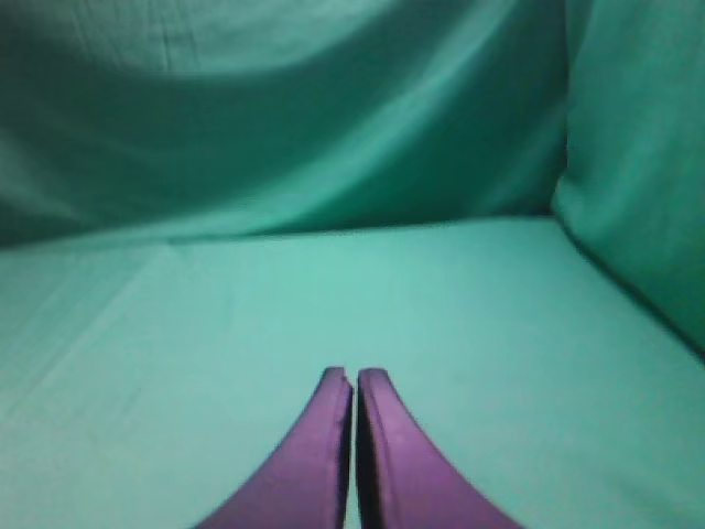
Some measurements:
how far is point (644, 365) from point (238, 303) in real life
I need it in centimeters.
38.3 centimeters
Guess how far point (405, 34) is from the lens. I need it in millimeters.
646 millimeters
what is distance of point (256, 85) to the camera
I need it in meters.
0.684 meters
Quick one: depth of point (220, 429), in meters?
0.403 meters
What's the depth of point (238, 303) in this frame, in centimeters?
57.8 centimeters
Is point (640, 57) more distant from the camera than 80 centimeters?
No
